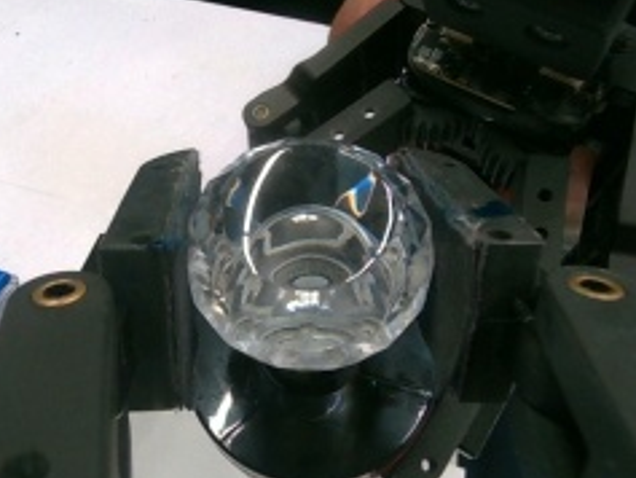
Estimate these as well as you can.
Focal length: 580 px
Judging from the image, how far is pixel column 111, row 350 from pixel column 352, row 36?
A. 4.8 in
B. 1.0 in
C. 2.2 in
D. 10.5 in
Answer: A. 4.8 in
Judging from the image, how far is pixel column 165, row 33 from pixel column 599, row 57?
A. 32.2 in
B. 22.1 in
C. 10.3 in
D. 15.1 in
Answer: D. 15.1 in
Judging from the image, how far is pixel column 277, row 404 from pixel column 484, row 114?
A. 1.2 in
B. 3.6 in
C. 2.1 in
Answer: B. 3.6 in
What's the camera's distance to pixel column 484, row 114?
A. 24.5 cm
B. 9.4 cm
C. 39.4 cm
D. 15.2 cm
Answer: D. 15.2 cm
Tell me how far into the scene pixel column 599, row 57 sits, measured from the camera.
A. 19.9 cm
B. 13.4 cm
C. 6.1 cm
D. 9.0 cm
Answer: B. 13.4 cm
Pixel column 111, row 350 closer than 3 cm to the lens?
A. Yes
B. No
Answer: B. No
